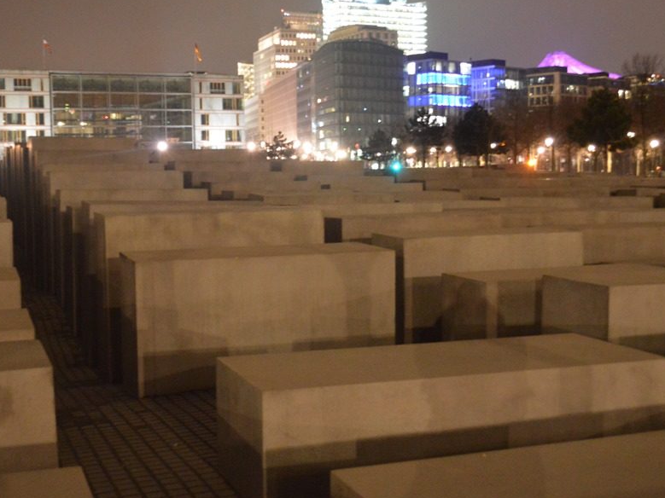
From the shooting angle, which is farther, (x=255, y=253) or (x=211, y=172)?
(x=211, y=172)

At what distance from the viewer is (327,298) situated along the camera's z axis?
809 cm

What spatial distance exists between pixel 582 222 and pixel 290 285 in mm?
6317

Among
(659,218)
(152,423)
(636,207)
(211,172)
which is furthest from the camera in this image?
(211,172)

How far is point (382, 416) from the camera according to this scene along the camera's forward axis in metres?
5.26

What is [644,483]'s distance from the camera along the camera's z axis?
13.7 ft

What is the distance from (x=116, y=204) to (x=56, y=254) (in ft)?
9.96

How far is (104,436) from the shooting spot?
22.0ft

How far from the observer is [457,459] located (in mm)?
4516

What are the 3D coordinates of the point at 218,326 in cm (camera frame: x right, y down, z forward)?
(-101, 69, 785)

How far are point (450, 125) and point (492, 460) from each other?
2998 inches

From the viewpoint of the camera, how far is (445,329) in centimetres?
864

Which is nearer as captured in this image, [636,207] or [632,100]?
[636,207]

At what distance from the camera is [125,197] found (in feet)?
42.3

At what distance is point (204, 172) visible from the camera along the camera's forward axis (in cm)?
1969

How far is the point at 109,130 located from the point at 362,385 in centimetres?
6368

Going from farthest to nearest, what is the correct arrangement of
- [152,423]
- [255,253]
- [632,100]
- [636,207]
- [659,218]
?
[632,100] > [636,207] > [659,218] > [255,253] > [152,423]

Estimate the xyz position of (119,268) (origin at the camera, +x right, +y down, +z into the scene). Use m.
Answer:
(-2.10, 0.19, 8.70)

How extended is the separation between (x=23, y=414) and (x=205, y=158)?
20.7 metres

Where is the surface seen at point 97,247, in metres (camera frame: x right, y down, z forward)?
(-2.54, -0.01, 9.51)

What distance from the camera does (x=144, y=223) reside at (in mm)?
9195

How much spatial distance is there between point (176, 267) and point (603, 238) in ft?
18.6

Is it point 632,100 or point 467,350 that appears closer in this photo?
point 467,350
